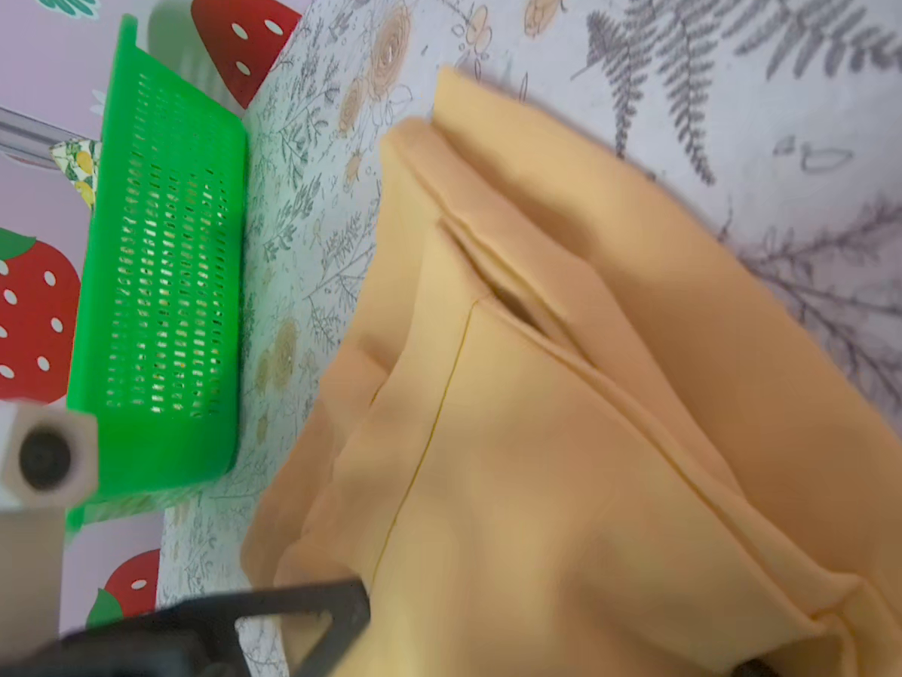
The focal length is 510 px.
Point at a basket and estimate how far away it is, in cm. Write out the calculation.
Position in the image: (155, 346)
Edge pixels: (83, 272), (239, 277)
Size in pixels = sqrt((239 - 83)^2 + (277 - 272)^2) = 156 px
Physical size: about 10.6 cm
Depth = focal length * physical size / size in pixels = 510 * 10.6 / 156 = 34.7 cm
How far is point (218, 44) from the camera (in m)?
0.456
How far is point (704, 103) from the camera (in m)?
0.119
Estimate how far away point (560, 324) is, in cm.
12.7
